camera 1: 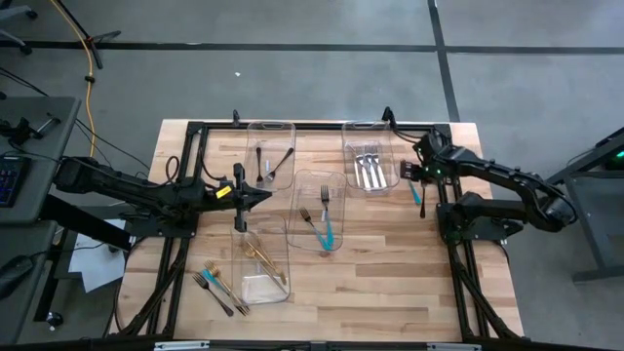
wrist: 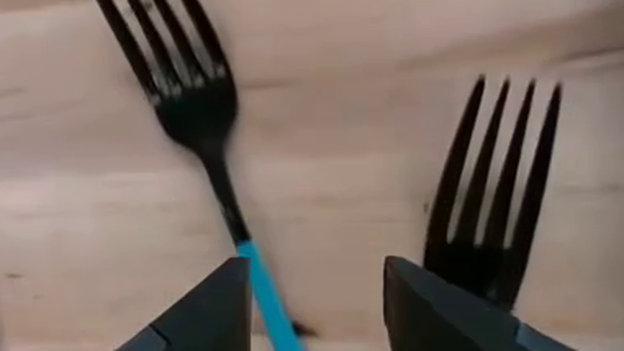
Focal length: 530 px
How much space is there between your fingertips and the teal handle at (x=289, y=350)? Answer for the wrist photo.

0.034 m.

